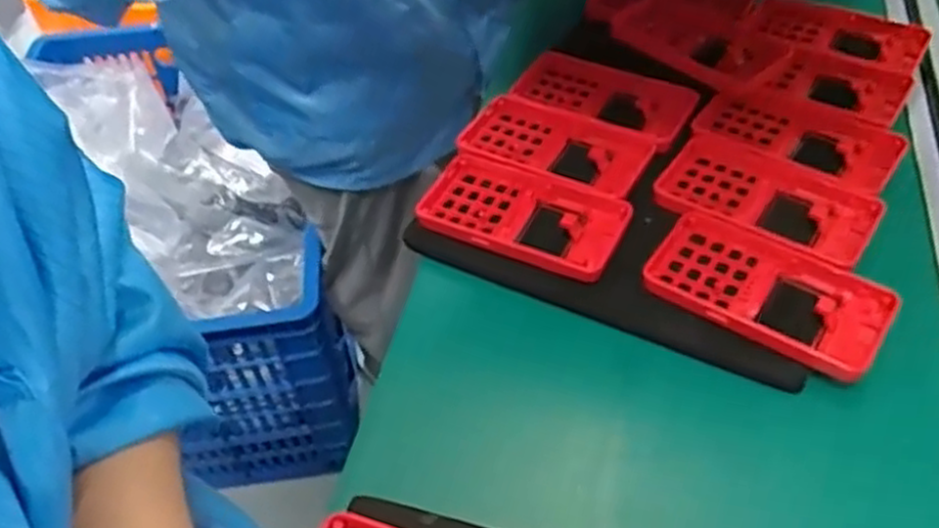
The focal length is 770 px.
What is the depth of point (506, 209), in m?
0.47
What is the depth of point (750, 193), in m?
0.46
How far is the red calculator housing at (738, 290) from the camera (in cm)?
42.3
